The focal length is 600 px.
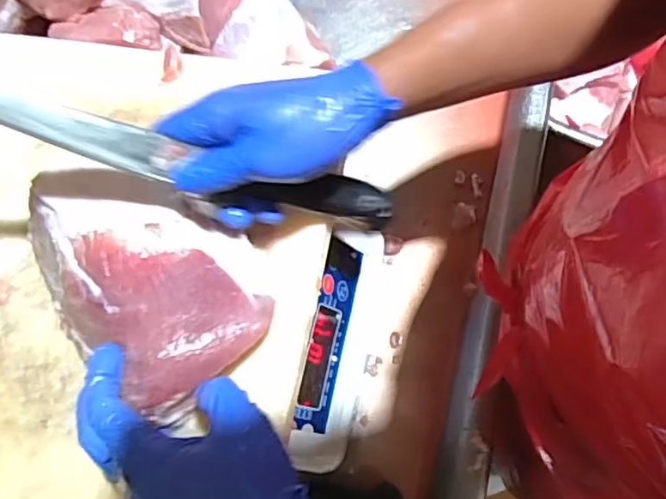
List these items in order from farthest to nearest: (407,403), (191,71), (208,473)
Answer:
1. (407,403)
2. (191,71)
3. (208,473)

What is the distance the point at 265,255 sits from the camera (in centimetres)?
44.5

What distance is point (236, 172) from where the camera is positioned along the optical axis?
0.37m

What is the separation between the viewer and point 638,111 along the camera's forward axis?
0.835 ft

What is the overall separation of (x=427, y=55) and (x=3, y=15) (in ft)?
1.50

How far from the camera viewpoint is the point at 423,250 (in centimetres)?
61.8

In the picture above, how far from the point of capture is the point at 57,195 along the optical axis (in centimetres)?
42.0

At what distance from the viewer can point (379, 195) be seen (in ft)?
1.44

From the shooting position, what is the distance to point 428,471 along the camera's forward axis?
0.57 metres

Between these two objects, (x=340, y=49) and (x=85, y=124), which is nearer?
(x=85, y=124)

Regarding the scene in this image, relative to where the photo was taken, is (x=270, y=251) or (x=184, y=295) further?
(x=270, y=251)

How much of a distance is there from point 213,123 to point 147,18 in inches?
12.34

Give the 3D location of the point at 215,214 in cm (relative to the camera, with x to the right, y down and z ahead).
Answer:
(-7.3, -2.2, 40.3)

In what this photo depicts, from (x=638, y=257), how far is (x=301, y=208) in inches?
9.76

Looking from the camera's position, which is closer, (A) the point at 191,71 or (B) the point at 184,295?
(B) the point at 184,295

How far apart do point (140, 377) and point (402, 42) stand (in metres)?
0.25

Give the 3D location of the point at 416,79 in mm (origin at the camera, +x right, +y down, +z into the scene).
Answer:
(51, -100, 354)

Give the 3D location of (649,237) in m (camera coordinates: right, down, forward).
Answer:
(0.117, -0.004, 0.209)

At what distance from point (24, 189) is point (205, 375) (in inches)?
9.11

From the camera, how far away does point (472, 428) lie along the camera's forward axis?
1.735 feet

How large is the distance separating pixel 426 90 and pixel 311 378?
0.27 m

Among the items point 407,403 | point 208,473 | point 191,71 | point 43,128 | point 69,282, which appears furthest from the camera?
point 407,403

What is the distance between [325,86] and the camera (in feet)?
1.18
